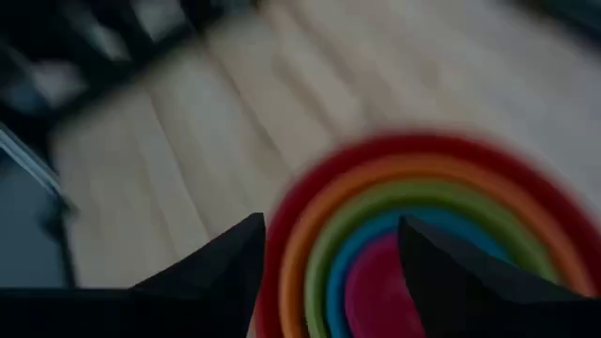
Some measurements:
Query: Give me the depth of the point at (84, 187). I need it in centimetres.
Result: 45.1
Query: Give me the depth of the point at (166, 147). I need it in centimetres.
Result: 43.9
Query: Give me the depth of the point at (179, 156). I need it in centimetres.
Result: 42.9
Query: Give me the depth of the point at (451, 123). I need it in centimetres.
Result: 35.4
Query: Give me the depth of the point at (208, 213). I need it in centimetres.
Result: 38.9
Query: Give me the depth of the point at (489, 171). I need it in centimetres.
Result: 24.8
